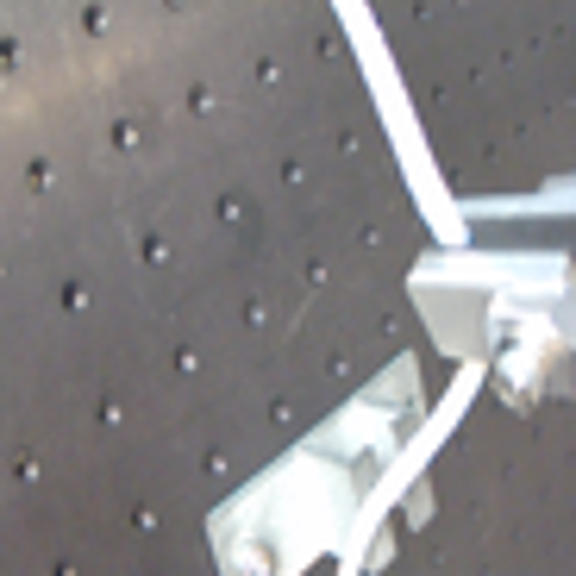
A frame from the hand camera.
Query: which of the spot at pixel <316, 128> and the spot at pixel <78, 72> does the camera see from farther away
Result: That's the spot at pixel <316, 128>.
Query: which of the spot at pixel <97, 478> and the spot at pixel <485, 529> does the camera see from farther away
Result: That's the spot at pixel <485, 529>.
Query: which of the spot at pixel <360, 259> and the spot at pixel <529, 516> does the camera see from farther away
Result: That's the spot at pixel <529, 516>.
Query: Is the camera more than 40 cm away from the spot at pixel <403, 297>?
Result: No
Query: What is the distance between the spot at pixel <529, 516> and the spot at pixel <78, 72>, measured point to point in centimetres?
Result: I get 23.5 cm.
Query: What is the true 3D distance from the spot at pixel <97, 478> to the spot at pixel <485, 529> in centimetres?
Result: Roughly 16.7 cm.
